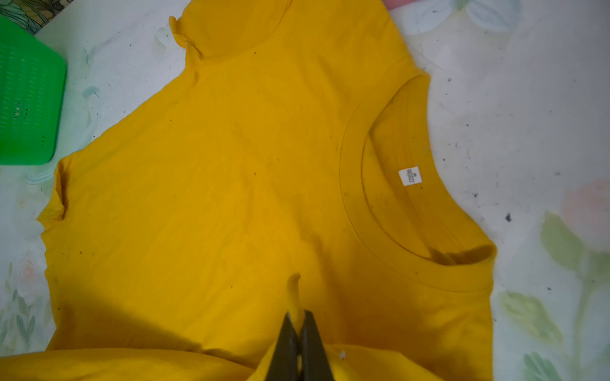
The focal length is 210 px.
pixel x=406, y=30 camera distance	0.196 metres.
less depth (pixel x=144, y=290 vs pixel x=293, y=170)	Pixel x=293, y=170.
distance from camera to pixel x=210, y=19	0.274 metres.
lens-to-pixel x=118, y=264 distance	0.319 metres.
